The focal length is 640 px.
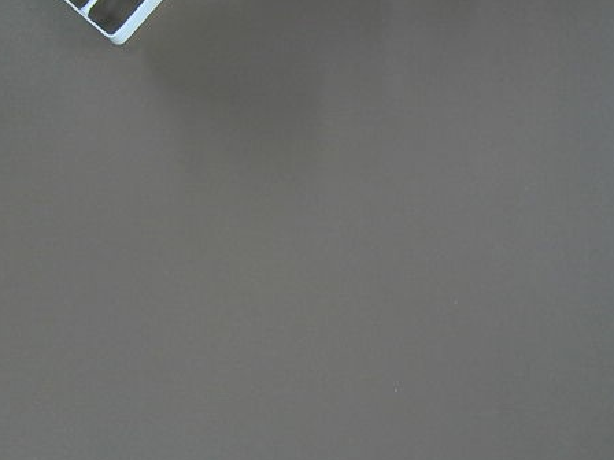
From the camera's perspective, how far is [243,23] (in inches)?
15.84

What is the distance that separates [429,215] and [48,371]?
0.253 m

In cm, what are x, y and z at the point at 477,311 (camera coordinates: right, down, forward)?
(10.4, 5.0, 38.5)

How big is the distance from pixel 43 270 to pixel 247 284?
0.414ft

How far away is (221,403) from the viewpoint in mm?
390

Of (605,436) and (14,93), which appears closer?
(605,436)

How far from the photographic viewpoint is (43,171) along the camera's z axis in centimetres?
40.4

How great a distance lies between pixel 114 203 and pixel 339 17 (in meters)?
0.181

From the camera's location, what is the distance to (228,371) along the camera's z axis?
1.283ft

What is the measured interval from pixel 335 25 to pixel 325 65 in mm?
26

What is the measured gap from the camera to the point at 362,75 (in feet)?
1.301

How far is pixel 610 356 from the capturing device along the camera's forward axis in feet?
1.243

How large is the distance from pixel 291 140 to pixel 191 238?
0.087 m

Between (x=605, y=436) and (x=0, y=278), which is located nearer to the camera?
(x=605, y=436)

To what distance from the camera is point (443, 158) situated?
39.1 centimetres

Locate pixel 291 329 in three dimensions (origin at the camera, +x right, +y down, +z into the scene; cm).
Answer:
(-1.0, 6.1, 39.0)

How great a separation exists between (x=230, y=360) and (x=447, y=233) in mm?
154

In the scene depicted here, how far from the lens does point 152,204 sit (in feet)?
1.310

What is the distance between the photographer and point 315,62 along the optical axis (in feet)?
1.308

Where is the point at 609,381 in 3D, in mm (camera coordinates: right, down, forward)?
(184, 92, 378)
